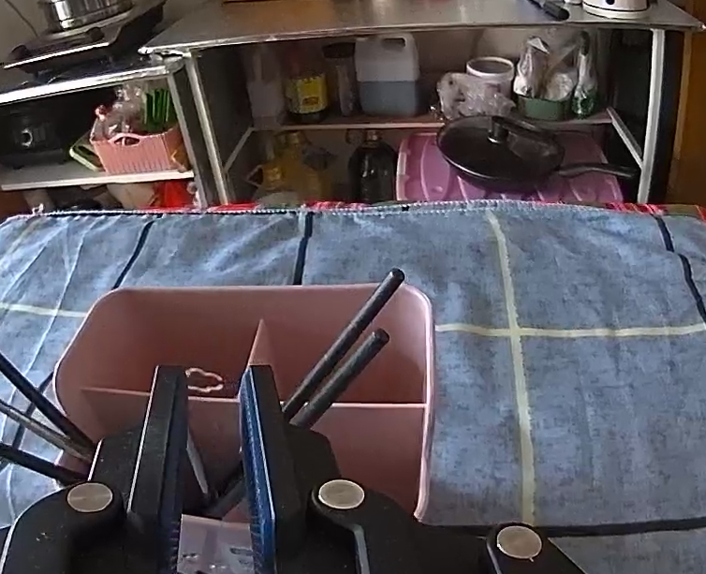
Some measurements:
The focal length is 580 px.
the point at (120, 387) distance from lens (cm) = 24.5
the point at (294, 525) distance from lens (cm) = 7.6
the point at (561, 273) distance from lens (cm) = 44.6
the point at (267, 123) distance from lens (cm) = 150.1
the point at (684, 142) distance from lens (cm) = 120.8
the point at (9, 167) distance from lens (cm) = 140.2
